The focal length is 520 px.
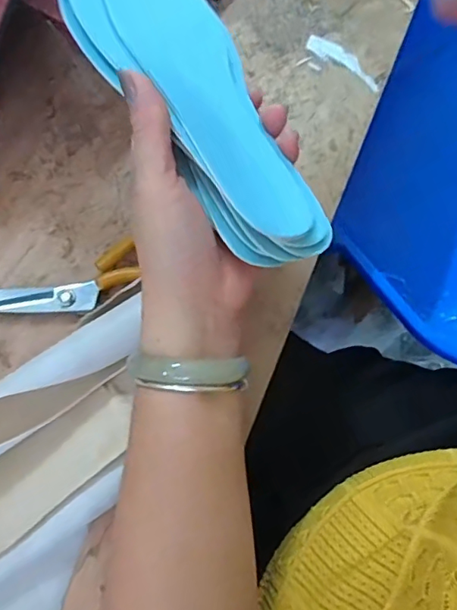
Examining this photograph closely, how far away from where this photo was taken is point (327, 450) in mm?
470

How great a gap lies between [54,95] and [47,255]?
13.5 centimetres

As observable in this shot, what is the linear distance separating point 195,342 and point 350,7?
13.49 inches

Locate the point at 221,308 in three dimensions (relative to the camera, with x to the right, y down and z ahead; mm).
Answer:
(-3, 3, 289)

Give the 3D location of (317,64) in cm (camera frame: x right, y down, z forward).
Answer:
(7.4, -19.8, 44.1)

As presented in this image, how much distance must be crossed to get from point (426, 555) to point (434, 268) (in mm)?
442

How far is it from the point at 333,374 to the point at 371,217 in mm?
209

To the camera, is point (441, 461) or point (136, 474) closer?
point (136, 474)

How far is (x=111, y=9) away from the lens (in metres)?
0.301

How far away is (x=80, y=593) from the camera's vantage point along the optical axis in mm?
332

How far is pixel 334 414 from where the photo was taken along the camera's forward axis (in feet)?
1.666

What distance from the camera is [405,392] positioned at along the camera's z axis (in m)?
0.501

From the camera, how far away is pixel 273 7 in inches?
18.05

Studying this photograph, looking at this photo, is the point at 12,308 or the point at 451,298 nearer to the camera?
the point at 12,308

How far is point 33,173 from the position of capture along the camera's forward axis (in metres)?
0.420

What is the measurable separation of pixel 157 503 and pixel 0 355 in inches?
7.06

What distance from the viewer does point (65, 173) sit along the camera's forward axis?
0.420m

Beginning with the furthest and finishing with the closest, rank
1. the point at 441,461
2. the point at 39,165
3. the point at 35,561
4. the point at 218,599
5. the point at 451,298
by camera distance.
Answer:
the point at 451,298, the point at 39,165, the point at 441,461, the point at 35,561, the point at 218,599

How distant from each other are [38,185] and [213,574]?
0.311 m

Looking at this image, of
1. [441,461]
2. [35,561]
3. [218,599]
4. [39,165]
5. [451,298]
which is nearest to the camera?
[218,599]

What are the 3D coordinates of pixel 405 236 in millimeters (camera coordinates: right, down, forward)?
(217, -83, 632)

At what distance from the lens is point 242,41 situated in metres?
0.450

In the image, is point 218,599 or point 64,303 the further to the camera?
point 64,303
